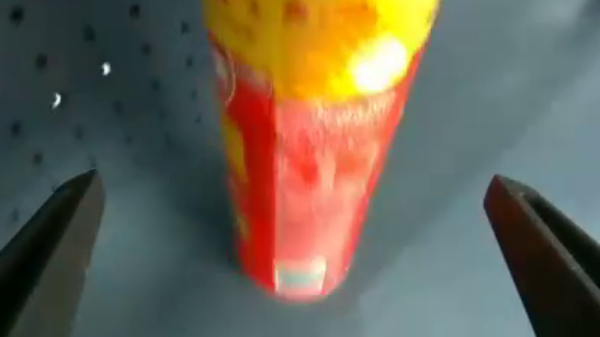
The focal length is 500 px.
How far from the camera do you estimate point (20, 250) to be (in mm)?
90

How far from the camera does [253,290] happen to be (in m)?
0.274

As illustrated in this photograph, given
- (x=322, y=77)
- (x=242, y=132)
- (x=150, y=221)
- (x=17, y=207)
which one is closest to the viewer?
(x=322, y=77)

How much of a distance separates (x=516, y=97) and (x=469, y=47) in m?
0.056

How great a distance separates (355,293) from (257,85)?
162 millimetres

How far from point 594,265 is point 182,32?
0.237m

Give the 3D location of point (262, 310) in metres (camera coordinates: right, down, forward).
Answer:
(-0.021, 0.079, 0.268)

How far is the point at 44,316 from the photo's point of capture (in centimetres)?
8.5

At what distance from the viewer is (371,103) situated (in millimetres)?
159

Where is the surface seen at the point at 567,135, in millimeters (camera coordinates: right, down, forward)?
(179, -21, 352)

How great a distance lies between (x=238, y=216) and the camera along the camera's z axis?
0.234m

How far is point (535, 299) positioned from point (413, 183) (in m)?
0.214

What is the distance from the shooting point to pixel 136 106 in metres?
0.283

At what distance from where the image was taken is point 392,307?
10.75 inches

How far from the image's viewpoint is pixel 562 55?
0.400 m

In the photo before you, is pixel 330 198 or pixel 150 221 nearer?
pixel 330 198

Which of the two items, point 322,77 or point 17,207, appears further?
point 17,207

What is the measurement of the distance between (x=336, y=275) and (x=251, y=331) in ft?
0.180

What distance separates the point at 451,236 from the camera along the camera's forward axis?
30.1 centimetres

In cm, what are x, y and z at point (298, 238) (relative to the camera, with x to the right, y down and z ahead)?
(-0.1, 3.1, 21.9)

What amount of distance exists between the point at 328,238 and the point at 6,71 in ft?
0.521

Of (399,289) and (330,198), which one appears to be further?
(399,289)

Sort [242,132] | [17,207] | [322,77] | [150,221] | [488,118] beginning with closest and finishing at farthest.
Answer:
1. [322,77]
2. [242,132]
3. [17,207]
4. [150,221]
5. [488,118]
